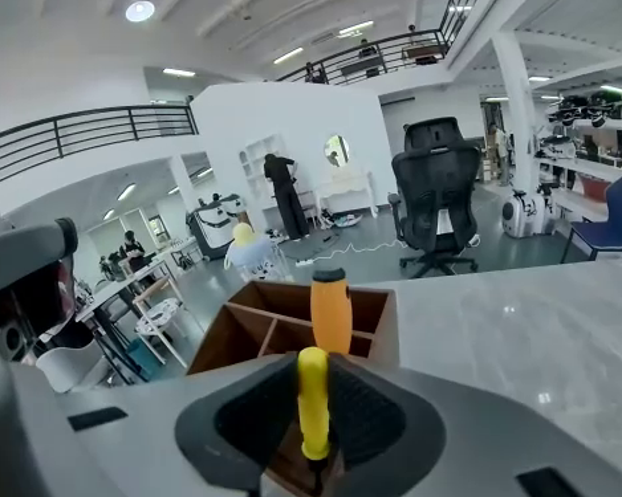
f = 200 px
Distance, pixel [141, 357] to pixel [342, 76] in metres? A rough figure will do.
Answer:
6.3
How far off is pixel [181, 227] from pixel [232, 277] in metres? A rough figure will do.
Answer:
4.8
How distant is pixel [159, 269] from pixel [405, 276] in metres? A rough figure will do.
Answer:
4.5
Camera distance of pixel [141, 357] in metres? A rough figure will do.
Answer:
1.3
